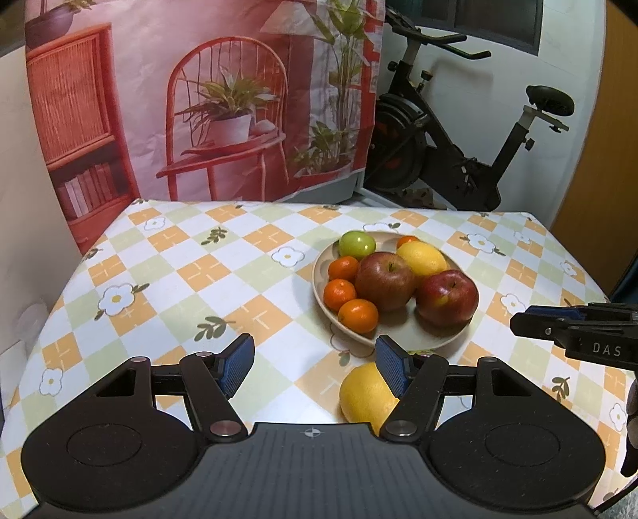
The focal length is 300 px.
Q: Pulling the red apple toward the side edge of the photo it's farthest from: left or right?
A: left
Q: If you slide a sheet of paper up over the printed photo from its bottom edge, which of the yellow fruit near (365, 393) or the lemon gets hidden first?
A: the yellow fruit
Q: If two balls were rolled at equal speed straight from the camera, one to the lemon and one to the yellow fruit near (365, 393), which object would be hit first, the yellow fruit near (365, 393) or the lemon?
A: the yellow fruit
Q: If a ripple spread out evenly in all directions from the camera, which object would it pass first, the lemon or the yellow fruit near (365, 393)?
A: the yellow fruit
